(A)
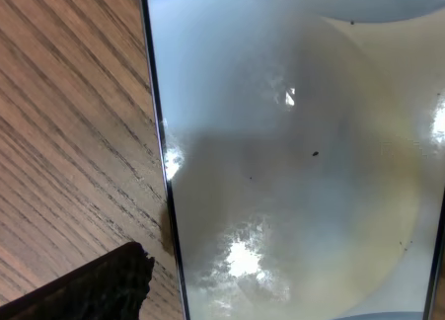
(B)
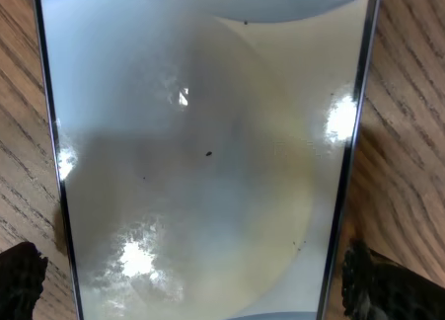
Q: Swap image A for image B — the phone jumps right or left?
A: Left
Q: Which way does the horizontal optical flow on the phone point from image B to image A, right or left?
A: Right
